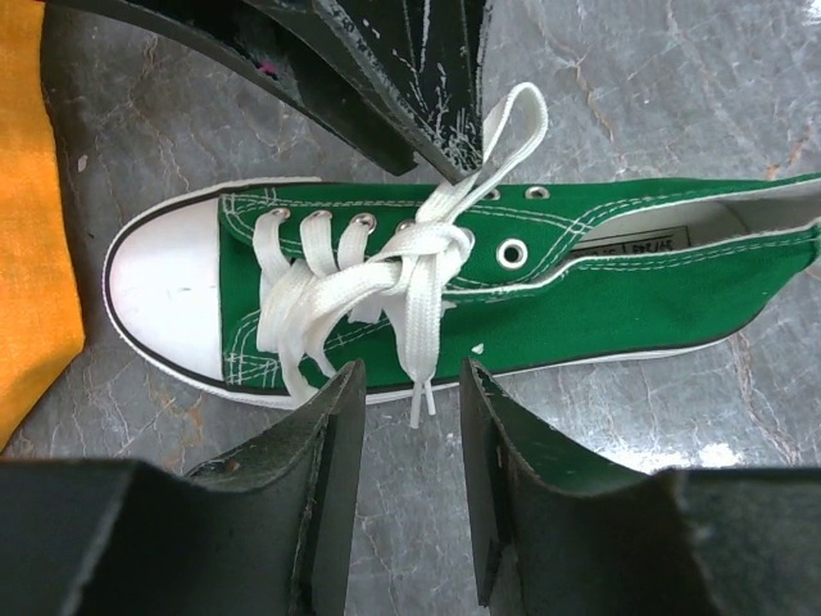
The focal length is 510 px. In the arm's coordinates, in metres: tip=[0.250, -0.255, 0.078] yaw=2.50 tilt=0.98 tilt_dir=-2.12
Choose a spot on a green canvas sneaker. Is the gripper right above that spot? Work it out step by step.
Green canvas sneaker: at (235, 281)
Spot straight below the gripper: (413, 372)
Gap right in the picture ≈ -0.068 m
Gap up in the picture ≈ 0.033 m
Picture right, in the arm's axes = (cos(yaw), sin(yaw)) = (cos(2.50), sin(2.50)) = (-0.801, 0.598)
Picture up, in the arm's axes = (-sin(yaw), cos(yaw)) = (-0.598, -0.801)
Move = gap right * picture right + gap up * picture up = -0.068 * (-0.801, 0.598) + 0.033 * (-0.598, -0.801) = (0.035, -0.067) m
New position = tip + move = (0.250, -0.255) + (0.035, -0.067) = (0.285, -0.322) m
Length of the move = sqrt(0.035^2 + (-0.067)^2) = 0.076 m
Lined up (within 0.02 m)? 0.076 >= 0.02, so no
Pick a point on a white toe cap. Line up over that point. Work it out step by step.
White toe cap: at (163, 262)
Spot straight below the gripper: (413, 372)
Gap right in the picture ≈ -0.098 m
Gap up in the picture ≈ 0.041 m
Picture right, in the arm's axes = (cos(yaw), sin(yaw)) = (cos(2.50), sin(2.50)) = (-0.801, 0.598)
Picture up, in the arm's axes = (-sin(yaw), cos(yaw)) = (-0.598, -0.801)
Move = gap right * picture right + gap up * picture up = -0.098 * (-0.801, 0.598) + 0.041 * (-0.598, -0.801) = (0.054, -0.091) m
New position = tip + move = (0.250, -0.255) + (0.054, -0.091) = (0.304, -0.346) m
Length of the move = sqrt(0.054^2 + (-0.091)^2) = 0.106 m
Already lined up (within 0.02 m)? 0.106 >= 0.02, so no
